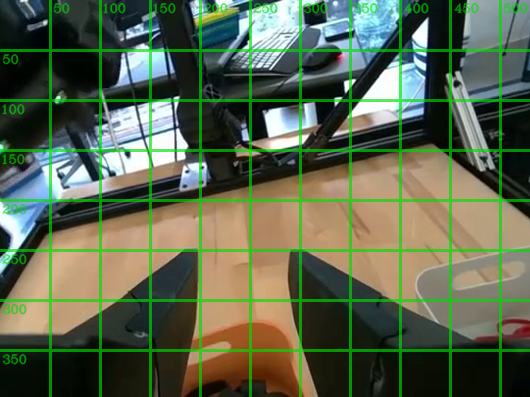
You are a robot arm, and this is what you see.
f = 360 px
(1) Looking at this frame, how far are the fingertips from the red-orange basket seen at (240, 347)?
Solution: approx 21.8 centimetres
